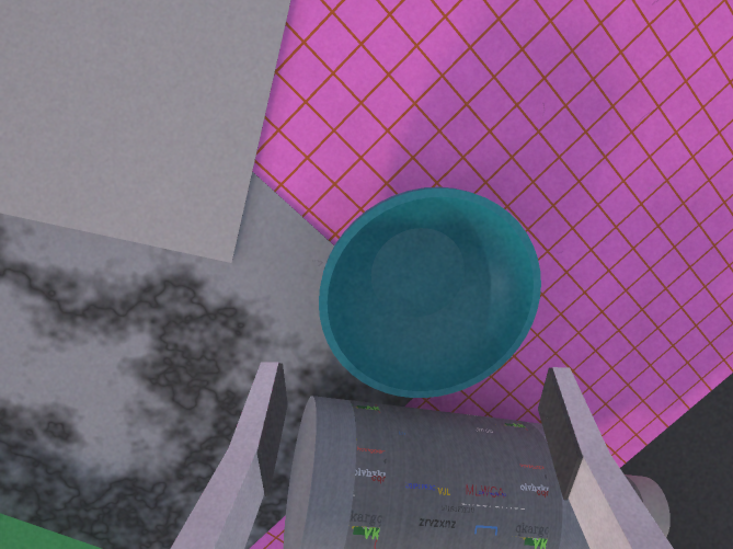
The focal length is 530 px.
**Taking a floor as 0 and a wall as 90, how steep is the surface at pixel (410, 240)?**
0°.

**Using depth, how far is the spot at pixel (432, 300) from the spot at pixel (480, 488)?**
7.5 cm.

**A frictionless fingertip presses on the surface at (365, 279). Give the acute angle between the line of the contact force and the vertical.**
36°.

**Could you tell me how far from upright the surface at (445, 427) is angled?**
2°.

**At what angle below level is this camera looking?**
68°.

